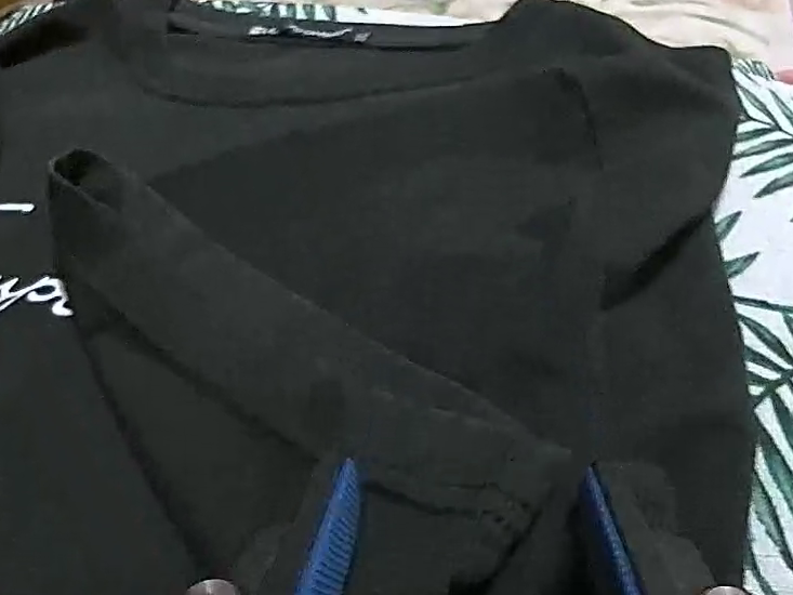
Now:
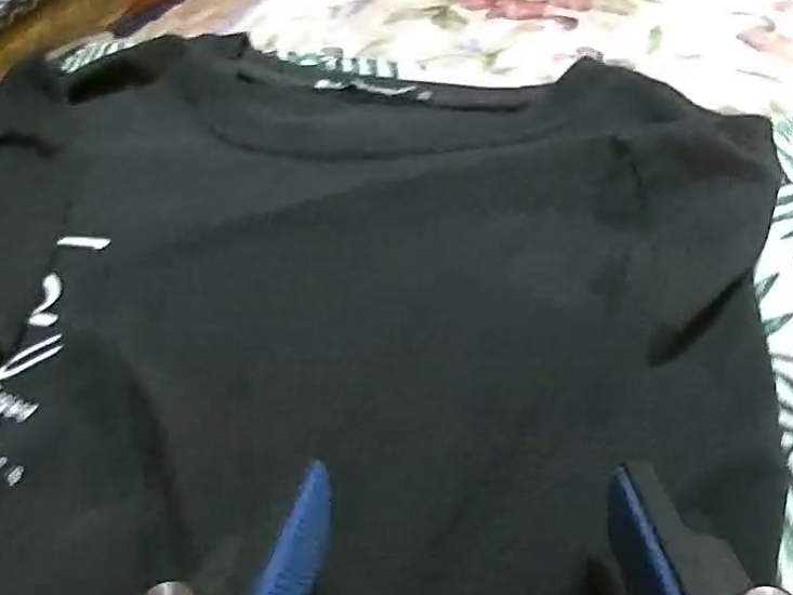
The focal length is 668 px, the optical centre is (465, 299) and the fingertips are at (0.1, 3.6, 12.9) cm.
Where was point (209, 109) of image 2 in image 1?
[139, 63]
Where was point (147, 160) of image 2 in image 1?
[76, 119]
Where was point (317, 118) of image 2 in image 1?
[250, 66]
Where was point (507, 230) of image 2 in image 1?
[448, 173]
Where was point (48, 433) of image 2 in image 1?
out of view
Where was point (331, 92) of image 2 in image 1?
[264, 38]
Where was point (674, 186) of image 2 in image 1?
[625, 121]
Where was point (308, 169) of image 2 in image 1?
[240, 117]
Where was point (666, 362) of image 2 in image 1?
[622, 306]
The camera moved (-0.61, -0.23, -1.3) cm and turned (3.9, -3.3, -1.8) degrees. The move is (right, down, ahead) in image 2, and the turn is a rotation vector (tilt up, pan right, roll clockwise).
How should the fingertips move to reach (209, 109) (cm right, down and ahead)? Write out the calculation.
Match in image 1: (139, 63)
Lens distortion: too large to triangulate
Depth ≈ 27.4 cm
Right of the camera ≈ -11.4 cm
Down from the camera ≈ -8.4 cm
From the fingertips = (right, down, depth) − fingertips = (-11.4, -8.4, 27.4) − (0.1, 3.6, 12.9) = (-11.5, -12.0, 14.5) cm
Would the fingertips close on that exact spot? no
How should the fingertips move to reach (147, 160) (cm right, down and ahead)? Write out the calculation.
Match in image 1: (76, 119)
Lens distortion: too large to triangulate
Depth ≈ 24.7 cm
Right of the camera ≈ -13.0 cm
Down from the camera ≈ -5.7 cm
From the fingertips = (right, down, depth) − fingertips = (-13.0, -5.7, 24.7) − (0.1, 3.6, 12.9) = (-13.1, -9.3, 11.8) cm
Would the fingertips close on that exact spot? no
